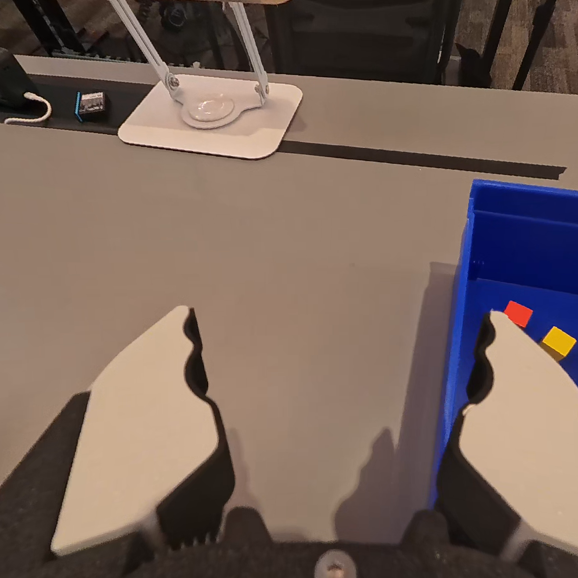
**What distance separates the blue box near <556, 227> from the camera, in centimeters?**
26.2 cm from the camera.

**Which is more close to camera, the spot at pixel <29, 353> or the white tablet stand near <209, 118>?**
The spot at pixel <29, 353>.

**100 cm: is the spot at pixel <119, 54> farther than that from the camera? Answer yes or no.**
yes

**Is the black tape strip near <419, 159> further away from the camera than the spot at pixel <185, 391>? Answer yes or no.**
yes

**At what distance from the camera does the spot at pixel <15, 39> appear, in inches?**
I'd estimate 107.6 in.

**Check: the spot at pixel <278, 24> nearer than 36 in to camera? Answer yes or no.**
no

